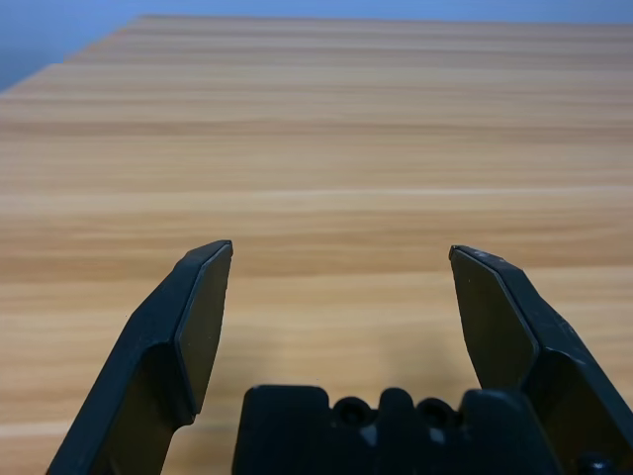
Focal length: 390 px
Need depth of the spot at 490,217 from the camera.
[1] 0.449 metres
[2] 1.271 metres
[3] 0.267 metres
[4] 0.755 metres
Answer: 3
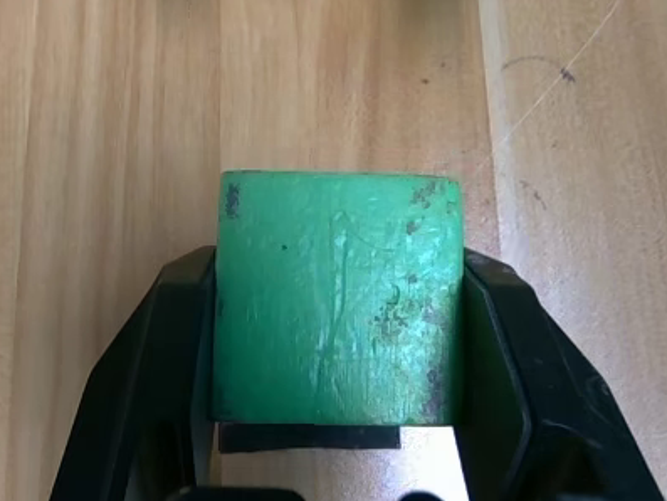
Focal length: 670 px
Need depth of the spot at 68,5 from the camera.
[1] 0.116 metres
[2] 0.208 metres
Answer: 2
